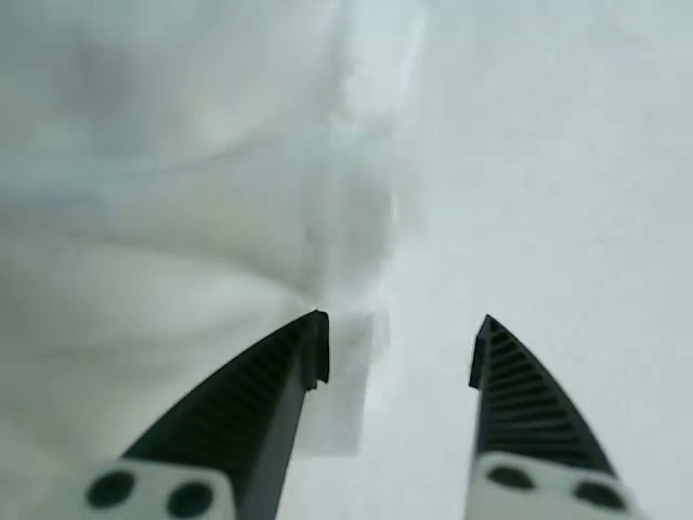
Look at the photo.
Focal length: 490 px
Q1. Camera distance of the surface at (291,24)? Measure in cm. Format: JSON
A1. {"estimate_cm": 13.9}

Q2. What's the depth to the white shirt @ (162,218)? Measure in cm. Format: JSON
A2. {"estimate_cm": 15.2}

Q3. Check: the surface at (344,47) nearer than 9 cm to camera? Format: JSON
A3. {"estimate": false}

